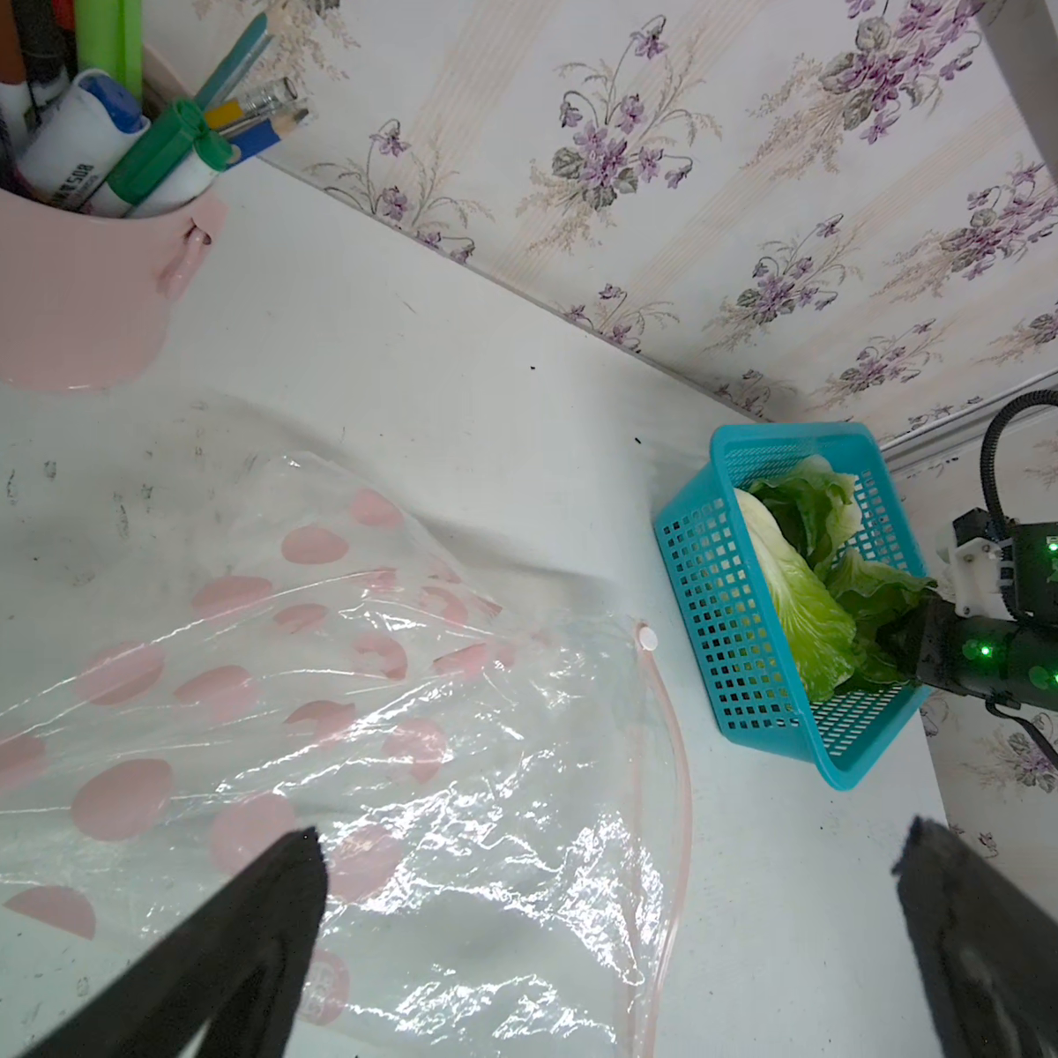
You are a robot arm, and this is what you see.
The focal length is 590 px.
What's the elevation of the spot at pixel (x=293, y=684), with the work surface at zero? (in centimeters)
8.1
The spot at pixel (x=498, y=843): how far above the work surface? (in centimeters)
8.8
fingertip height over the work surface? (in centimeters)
25.0
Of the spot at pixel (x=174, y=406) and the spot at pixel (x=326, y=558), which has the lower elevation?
spot at pixel (x=174, y=406)
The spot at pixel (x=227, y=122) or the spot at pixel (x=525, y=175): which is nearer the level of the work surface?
spot at pixel (x=525, y=175)
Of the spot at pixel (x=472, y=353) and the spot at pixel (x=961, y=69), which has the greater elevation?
spot at pixel (x=961, y=69)
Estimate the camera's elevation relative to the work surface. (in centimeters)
32.9
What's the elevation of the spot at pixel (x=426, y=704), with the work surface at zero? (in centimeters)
8.6
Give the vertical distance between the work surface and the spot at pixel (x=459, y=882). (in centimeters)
8.3
